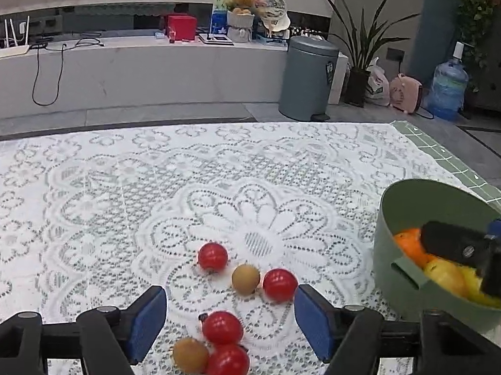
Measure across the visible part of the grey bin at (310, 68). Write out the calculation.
Actual span ≈ 24.3 cm
Edges: (283, 75), (332, 83)
Span in the image = √((332 - 283)² + (83 - 75)²) = 50 px
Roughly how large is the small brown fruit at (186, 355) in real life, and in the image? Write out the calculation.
Actual span ≈ 2.7 cm
Edges: (172, 351), (208, 361)
Span in the image = √((208 - 172)² + (361 - 351)²) = 37 px
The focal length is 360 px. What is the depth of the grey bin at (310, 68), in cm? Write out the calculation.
Distance from the camera = focal length · actual span / span in the image = 360 · 24.3 / 50 = 175.0 cm
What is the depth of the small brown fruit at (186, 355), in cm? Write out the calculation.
Distance from the camera = focal length · actual span / span in the image = 360 · 2.7 / 37 = 26.3 cm
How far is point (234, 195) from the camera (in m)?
0.45
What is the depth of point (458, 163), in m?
0.64
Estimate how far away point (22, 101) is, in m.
1.47
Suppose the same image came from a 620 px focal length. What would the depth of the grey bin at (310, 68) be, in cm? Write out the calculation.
Distance from the camera = focal length · actual span / span in the image = 620 · 24.3 / 50 = 301.3 cm
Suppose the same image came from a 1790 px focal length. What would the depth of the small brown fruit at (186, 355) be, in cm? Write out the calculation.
Distance from the camera = focal length · actual span / span in the image = 1790 · 2.7 / 37 = 130.6 cm
